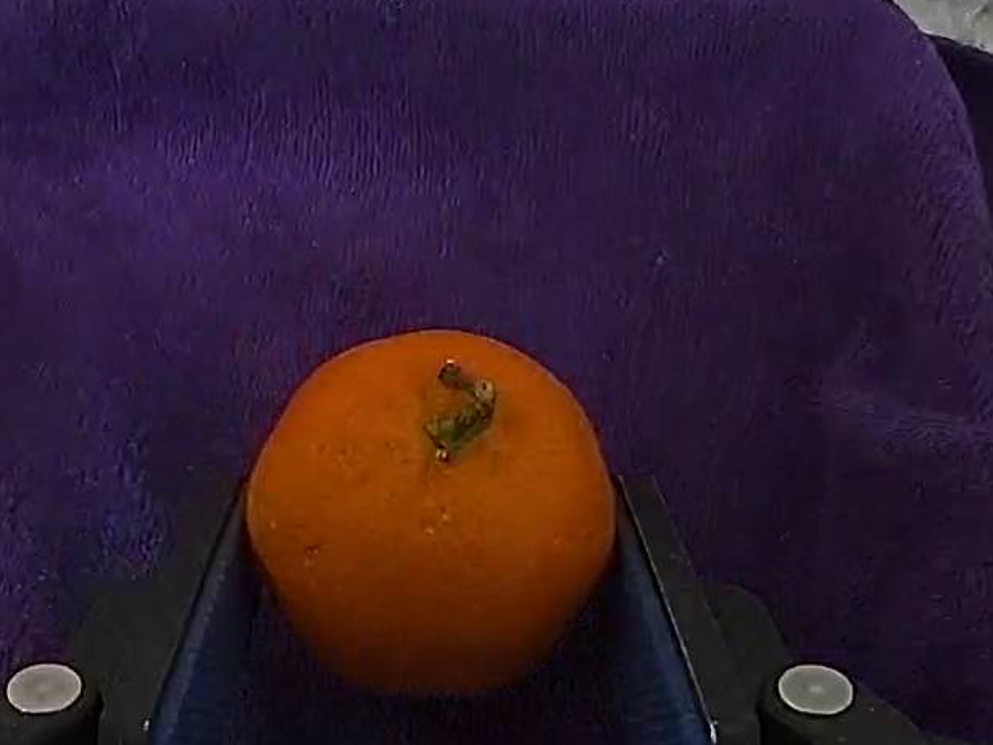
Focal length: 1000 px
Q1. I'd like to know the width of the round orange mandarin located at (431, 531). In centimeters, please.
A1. About 3.9 cm, judging by the image.

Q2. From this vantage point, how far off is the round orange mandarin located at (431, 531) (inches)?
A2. About 3.8 in.

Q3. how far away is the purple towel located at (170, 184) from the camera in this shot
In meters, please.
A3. Roughly 0.172 m from the viewpoint.

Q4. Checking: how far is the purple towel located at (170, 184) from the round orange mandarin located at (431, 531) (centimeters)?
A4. 9.7 cm or so.

